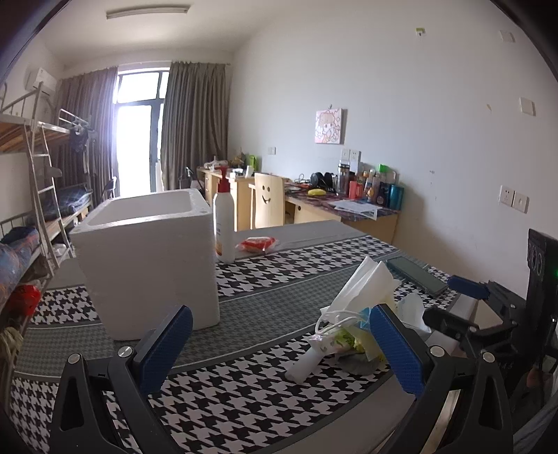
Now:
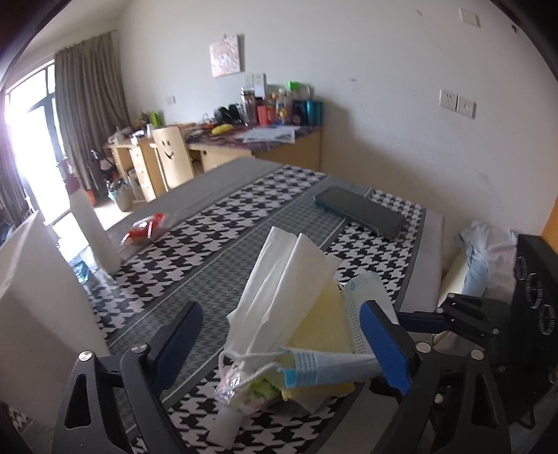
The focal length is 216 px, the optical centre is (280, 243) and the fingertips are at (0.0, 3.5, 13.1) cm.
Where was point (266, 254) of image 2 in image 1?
[361, 269]
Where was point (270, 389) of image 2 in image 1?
[346, 342]
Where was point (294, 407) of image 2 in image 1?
[354, 365]
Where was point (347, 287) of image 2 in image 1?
[401, 304]
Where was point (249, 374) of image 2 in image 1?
[341, 319]
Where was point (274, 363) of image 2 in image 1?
[356, 317]
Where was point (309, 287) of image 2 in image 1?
[381, 290]
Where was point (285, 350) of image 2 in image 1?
[363, 314]
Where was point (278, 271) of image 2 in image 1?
[366, 277]
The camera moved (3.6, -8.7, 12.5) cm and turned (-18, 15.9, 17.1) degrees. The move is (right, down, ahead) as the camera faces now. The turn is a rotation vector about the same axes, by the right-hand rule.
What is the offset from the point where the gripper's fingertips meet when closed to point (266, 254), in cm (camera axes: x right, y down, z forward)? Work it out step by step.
Same point in image 1: (361, 269)
Lens distortion: small
Corrected for the turn = (361, 269) rotated by (18, -15.9, -17.1) degrees = (293, 186)
Parallax in y = 186 − 254 = -68 px
Pixels from centre = 186 − 243 = -57 px
Depth = (focal length × move down − pixels from centre × move ahead) / parallax = (216 × (-8.7) − (-57) × 12.5) / (-68) = (-1879.2 − (-712.5)) / (-68) = -1166.7 / (-68) = 17.2 cm
Right of the camera = (x − centre x) × depth / focal length = (266 − 280) × 17.2 / 216 = -1.1 cm
Down from the camera = (y − centre y) × depth / focal length = (254 − 243) × 17.2 / 216 = 0.9 cm
Offset = (right, down, depth) − fingertips = (-1.1, 0.9, 17.2) − (0.0, 3.5, 13.1) = (-1.1, -2.6, 4.1) cm
Is that point where the fingertips would close? no
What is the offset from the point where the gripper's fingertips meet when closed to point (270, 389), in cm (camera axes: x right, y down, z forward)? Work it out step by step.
Same point in image 1: (346, 342)
Lens distortion: too large to triangulate
Depth ≈ 13.2 cm
Right of the camera ≈ -0.8 cm
Down from the camera ≈ 10.8 cm
Offset = (right, down, depth) − fingertips = (-0.8, 10.8, 13.2) − (0.0, 3.5, 13.1) = (-0.8, 7.3, 0.1) cm
Is that point where the fingertips would close? no
